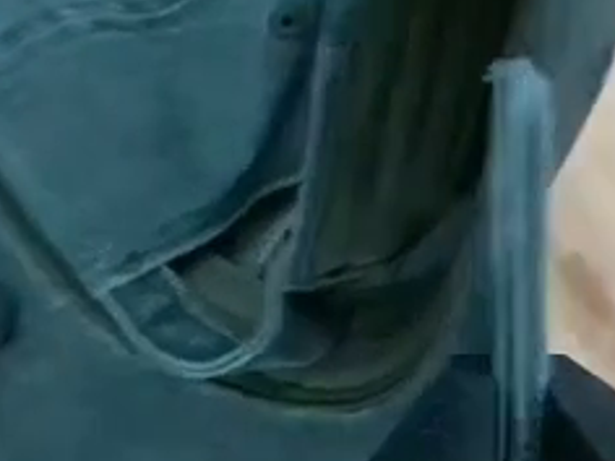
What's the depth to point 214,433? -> 7.1 inches, roughly.
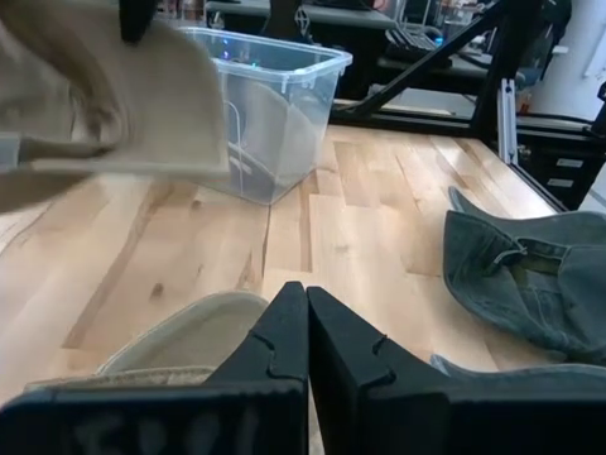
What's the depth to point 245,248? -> 15.6 inches, roughly.
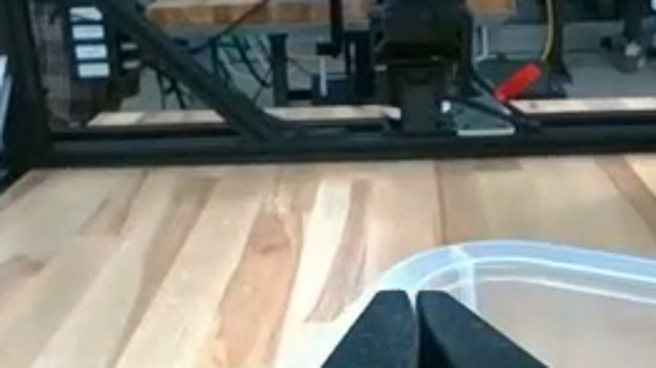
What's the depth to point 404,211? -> 24.6 inches, roughly.
